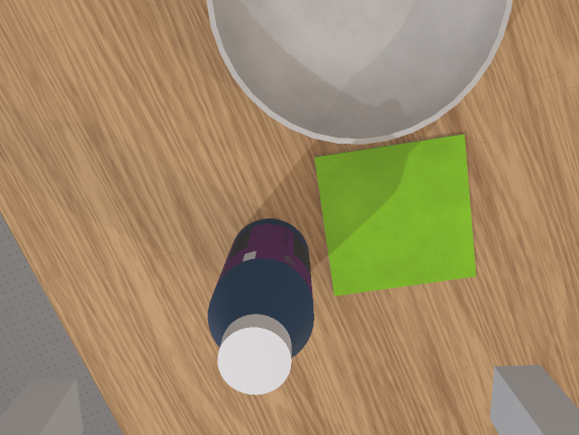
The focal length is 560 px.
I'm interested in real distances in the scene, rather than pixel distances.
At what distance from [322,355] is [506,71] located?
21.5 centimetres

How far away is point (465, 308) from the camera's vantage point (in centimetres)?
37.0

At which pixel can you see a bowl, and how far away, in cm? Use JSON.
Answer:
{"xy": [358, 48], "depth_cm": 32.9}

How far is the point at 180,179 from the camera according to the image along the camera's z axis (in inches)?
13.85

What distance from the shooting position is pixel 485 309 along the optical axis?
1.213 feet

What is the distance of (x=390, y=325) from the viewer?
37.3cm

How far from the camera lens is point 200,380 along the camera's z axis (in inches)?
15.13

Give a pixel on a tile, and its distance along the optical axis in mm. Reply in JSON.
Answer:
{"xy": [397, 214], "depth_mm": 353}

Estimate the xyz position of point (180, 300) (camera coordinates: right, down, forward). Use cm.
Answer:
(-7.3, 5.6, 37.1)

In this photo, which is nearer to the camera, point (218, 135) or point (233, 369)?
point (233, 369)

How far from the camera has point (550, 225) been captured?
35.6 cm

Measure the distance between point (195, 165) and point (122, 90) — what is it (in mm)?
63

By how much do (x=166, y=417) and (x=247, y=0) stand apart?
0.920 ft

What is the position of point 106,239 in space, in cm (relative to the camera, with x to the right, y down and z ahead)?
(-11.9, 1.4, 36.1)

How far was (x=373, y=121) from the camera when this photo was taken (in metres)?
0.317

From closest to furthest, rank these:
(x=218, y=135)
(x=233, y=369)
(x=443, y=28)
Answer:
(x=233, y=369) → (x=443, y=28) → (x=218, y=135)

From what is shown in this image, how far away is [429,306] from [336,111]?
5.67 inches

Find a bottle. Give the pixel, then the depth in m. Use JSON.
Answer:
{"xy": [262, 306], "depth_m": 0.242}

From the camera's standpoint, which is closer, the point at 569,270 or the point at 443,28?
the point at 443,28

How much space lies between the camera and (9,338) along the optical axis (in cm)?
126.4
